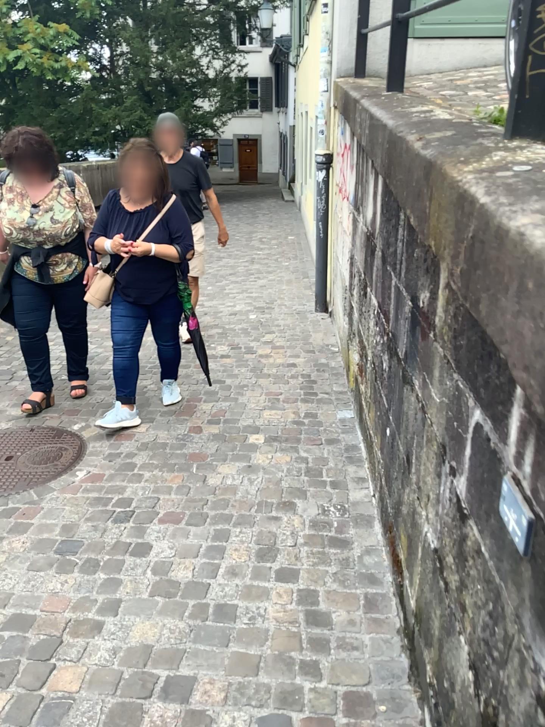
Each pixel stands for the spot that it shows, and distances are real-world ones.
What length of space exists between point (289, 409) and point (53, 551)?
155 cm

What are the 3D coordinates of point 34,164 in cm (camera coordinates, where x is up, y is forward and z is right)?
(98, 308, -122)

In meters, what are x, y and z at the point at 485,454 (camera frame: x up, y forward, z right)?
(-0.17, 1.05, 0.38)

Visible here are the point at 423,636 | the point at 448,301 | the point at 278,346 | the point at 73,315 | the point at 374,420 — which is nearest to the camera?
the point at 448,301

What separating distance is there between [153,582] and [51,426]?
1.53m

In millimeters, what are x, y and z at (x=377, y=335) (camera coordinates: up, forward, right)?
(89, 2590, 461)

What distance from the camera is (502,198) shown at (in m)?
0.84

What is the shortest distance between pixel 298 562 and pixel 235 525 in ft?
1.11

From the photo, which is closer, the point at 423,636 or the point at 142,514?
the point at 423,636

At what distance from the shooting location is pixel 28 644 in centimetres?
181

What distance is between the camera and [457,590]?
126 cm

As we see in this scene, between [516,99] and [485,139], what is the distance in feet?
0.32

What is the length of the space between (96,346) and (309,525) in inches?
100

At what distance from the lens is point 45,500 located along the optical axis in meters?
2.60

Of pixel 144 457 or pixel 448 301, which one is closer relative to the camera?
pixel 448 301

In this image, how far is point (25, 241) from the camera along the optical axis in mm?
3205

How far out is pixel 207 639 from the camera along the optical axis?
1.82 metres

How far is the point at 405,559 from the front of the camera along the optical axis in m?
1.78

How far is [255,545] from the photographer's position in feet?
7.38

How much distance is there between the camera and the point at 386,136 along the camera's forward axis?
5.89 ft

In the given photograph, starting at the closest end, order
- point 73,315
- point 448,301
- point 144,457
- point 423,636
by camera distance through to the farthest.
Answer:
point 448,301 → point 423,636 → point 144,457 → point 73,315

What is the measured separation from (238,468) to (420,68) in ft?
11.1

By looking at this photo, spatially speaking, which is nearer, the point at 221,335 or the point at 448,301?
the point at 448,301
